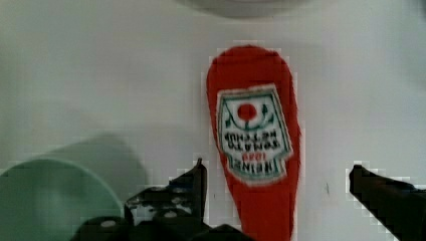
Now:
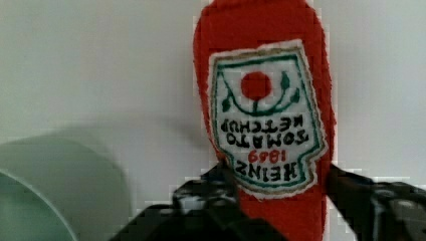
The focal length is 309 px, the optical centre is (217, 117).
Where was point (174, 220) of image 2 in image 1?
on the gripper
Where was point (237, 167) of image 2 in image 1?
moved
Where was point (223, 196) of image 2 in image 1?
on the gripper
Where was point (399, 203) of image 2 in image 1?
on the gripper
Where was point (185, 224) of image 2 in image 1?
on the gripper
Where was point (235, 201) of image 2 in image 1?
on the gripper
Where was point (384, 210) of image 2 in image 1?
on the gripper
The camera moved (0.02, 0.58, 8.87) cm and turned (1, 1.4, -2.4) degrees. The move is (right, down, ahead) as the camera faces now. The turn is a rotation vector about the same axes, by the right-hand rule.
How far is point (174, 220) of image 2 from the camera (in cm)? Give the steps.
In image 1: it moves with the camera, so can't triangulate
Estimated depth ≈ 10.0 cm
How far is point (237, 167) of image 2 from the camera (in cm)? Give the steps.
In image 1: it moved, so can't triangulate
Estimated depth ≈ 14.2 cm
